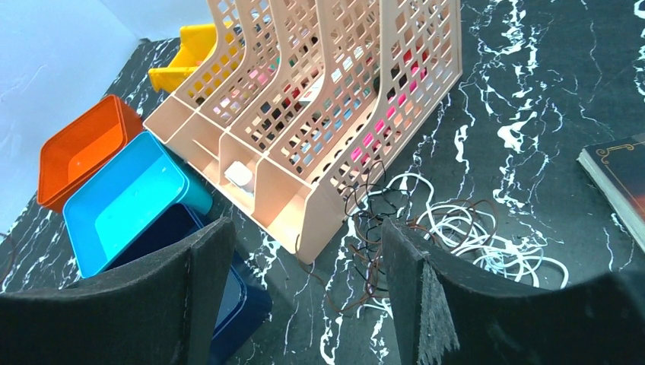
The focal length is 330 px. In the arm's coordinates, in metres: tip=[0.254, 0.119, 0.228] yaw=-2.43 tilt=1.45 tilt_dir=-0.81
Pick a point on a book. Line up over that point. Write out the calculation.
Book: at (612, 160)
Spot straight below the gripper: (397, 314)
Error right in the picture ≈ 0.219 m
Error up in the picture ≈ 0.112 m
Picture right, in the arm's axes = (cos(yaw), sin(yaw)) = (cos(-2.43), sin(-2.43)) = (-0.757, -0.653)
Picture up, in the arm's axes = (-sin(yaw), cos(yaw)) = (0.653, -0.757)
Move = error right · picture right + error up · picture up = 0.219 · (-0.757, -0.653) + 0.112 · (0.653, -0.757) = (-0.093, -0.228) m
Target = tip + move = (0.254, 0.119) + (-0.093, -0.228) = (0.161, -0.109) m
Length of the move = √((-0.093)² + (-0.228)²) = 0.246 m
Lined up before the move (within 0.02 m)? 0.246 ≥ 0.02, so no
